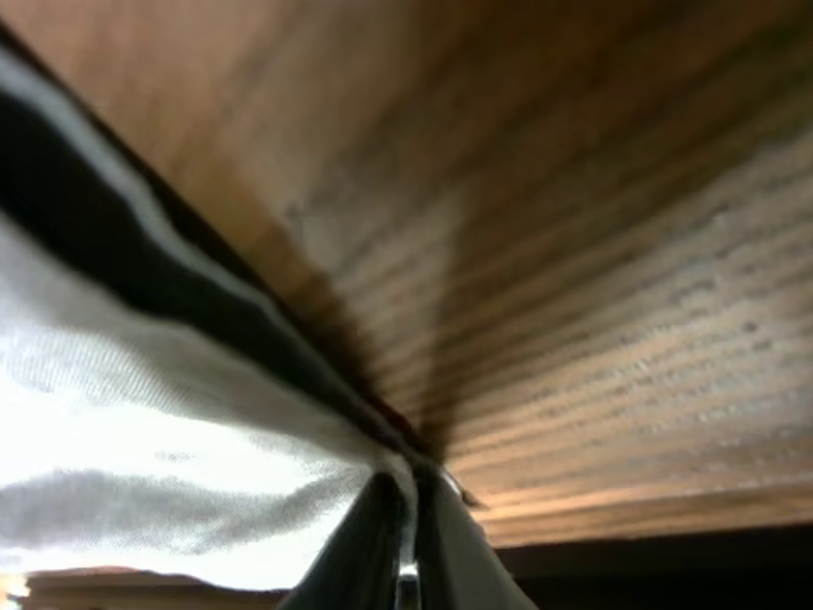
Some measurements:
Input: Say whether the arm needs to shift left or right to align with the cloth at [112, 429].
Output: Left!
